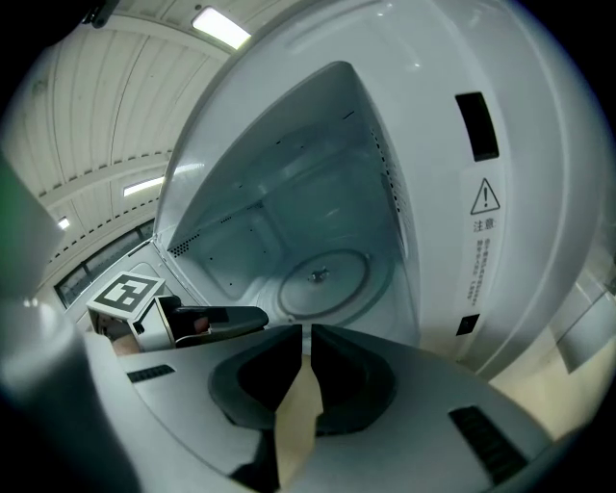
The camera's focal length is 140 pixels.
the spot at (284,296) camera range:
0.266 m
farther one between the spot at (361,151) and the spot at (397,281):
the spot at (361,151)
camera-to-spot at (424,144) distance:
0.031 m
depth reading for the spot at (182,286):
0.194 m
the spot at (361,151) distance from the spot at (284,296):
0.304 m
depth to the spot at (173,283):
0.184 m
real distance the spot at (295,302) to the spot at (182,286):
0.190 m
